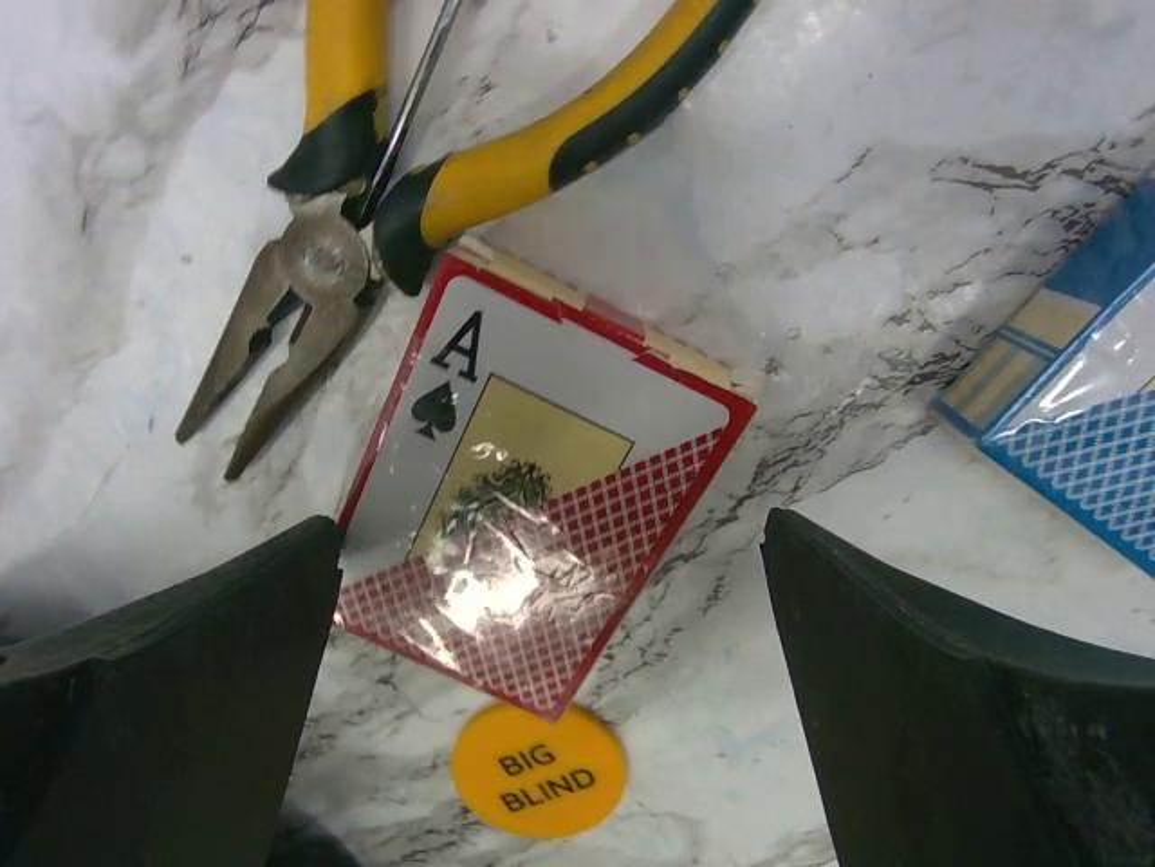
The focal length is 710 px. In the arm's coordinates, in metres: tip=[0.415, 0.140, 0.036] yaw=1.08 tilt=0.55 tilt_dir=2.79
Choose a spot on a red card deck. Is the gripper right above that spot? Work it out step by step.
Red card deck: at (551, 438)
Spot straight below the gripper: (555, 531)
Offset right in the image ~ 0.000 m
Offset up in the image ~ 0.021 m
Image right, in the arm's axes = (cos(yaw), sin(yaw)) = (cos(1.08), sin(1.08)) = (0.471, 0.882)
Image up, in the arm's axes = (-sin(yaw), cos(yaw)) = (-0.882, 0.471)
Move = offset right * image right + offset up * image up = 0.000 * (0.471, 0.882) + 0.021 * (-0.882, 0.471) = (-0.019, 0.010) m
New position = tip + move = (0.415, 0.140) + (-0.019, 0.010) = (0.396, 0.150) m
Distance to move = sqrt((-0.019)**2 + 0.010**2) = 0.021 m
Lined up (within 0.02 m)? 0.021 >= 0.02, so no
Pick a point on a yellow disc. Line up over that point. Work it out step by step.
Yellow disc: at (538, 777)
Spot straight below the gripper: (555, 531)
Offset right in the image ~ -0.010 m
Offset up in the image ~ -0.087 m
Image right, in the arm's axes = (cos(yaw), sin(yaw)) = (cos(1.08), sin(1.08)) = (0.471, 0.882)
Image up, in the arm's axes = (-sin(yaw), cos(yaw)) = (-0.882, 0.471)
Move = offset right * image right + offset up * image up = -0.010 * (0.471, 0.882) + (-0.087) * (-0.882, 0.471) = (0.072, -0.050) m
New position = tip + move = (0.415, 0.140) + (0.072, -0.050) = (0.487, 0.090) m
Distance to move = sqrt(0.072**2 + (-0.050)**2) = 0.088 m
Lined up to begin with (within 0.02 m)? 0.088 >= 0.02, so no
